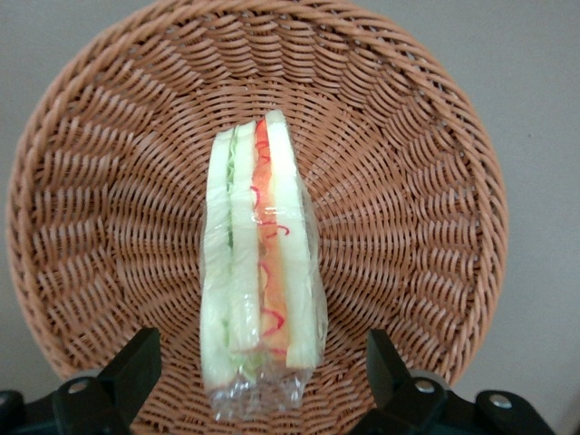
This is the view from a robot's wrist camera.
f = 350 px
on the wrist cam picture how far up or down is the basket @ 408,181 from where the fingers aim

6.7 centimeters up

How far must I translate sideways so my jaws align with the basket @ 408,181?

9.1 centimeters to the right

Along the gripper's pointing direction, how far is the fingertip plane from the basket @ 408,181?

8.6 centimeters

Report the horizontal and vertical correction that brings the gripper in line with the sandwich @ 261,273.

0.1 centimeters to the left, 3.2 centimeters up

